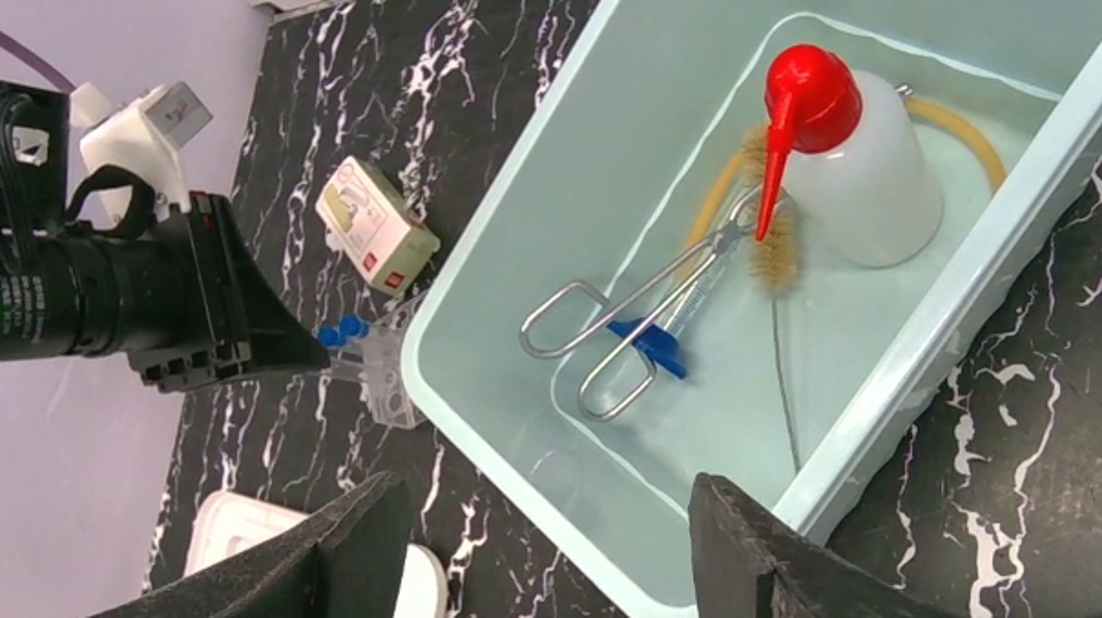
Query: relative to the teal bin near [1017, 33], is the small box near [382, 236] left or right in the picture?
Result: Left
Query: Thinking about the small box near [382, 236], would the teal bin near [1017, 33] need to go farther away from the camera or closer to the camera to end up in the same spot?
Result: Farther
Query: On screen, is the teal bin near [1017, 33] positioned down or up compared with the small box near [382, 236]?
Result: Up
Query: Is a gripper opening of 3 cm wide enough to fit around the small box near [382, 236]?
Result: No
